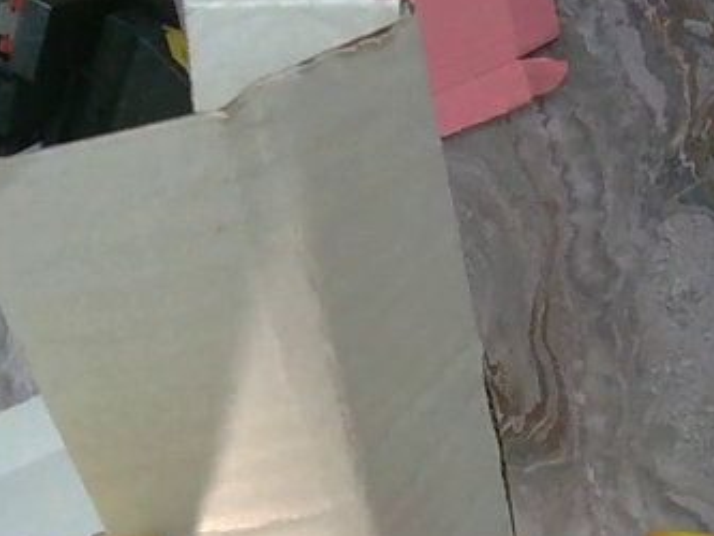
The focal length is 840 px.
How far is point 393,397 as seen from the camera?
0.090m

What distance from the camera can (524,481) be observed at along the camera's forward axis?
0.375 m

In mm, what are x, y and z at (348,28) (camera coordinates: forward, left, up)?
(81, 1, 23)

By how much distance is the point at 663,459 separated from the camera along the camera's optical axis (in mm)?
343

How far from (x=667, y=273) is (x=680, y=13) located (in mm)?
139

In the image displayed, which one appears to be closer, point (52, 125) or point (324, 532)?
point (324, 532)

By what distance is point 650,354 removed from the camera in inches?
14.26

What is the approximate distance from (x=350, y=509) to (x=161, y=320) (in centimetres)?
2.8

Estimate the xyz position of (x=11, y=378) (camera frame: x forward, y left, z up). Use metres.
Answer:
(0.616, 0.249, -0.080)

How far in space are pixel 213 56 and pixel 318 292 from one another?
0.082 ft

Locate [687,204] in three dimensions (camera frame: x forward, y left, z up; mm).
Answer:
(376, -151, 29)

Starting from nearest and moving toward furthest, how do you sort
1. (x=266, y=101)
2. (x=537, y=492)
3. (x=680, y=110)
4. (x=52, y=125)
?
1. (x=266, y=101)
2. (x=52, y=125)
3. (x=537, y=492)
4. (x=680, y=110)

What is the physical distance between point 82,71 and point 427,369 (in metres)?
0.215

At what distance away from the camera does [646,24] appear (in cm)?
42.2

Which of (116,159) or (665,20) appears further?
(665,20)

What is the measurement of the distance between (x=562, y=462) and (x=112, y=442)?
0.309 m

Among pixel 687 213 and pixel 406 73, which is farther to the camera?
pixel 687 213

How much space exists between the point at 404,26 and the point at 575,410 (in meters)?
0.315

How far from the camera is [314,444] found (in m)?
0.086

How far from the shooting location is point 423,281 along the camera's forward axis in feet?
0.303

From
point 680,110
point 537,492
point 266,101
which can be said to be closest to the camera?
point 266,101

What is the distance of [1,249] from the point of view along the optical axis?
0.267 ft

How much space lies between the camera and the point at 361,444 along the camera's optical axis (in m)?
0.087
